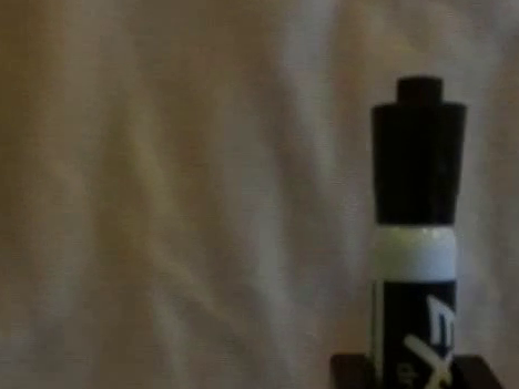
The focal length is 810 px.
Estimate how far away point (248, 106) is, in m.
0.222
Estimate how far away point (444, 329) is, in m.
0.155
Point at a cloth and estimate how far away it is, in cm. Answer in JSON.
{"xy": [74, 74], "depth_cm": 23.1}
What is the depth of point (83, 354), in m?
0.239
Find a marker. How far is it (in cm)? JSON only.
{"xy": [419, 124], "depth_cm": 15.1}
